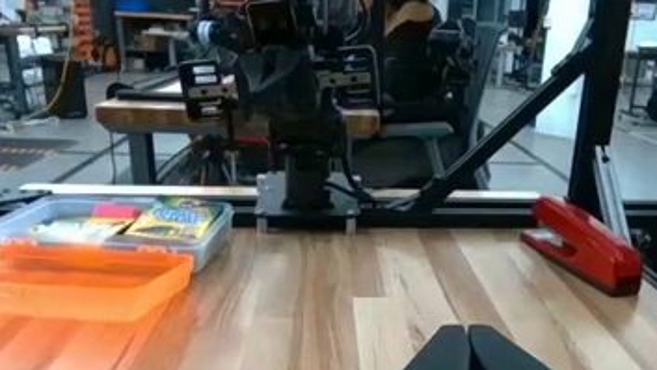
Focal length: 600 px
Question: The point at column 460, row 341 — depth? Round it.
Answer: 9 centimetres, roughly.

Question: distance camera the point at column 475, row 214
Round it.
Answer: Estimated at 78 centimetres.

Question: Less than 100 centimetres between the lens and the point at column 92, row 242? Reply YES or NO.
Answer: YES

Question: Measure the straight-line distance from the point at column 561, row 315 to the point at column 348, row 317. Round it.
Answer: Roughly 20 centimetres.

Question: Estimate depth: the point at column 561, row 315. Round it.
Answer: I'd say 54 centimetres.

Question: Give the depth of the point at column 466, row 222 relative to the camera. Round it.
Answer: It's roughly 78 centimetres from the lens.

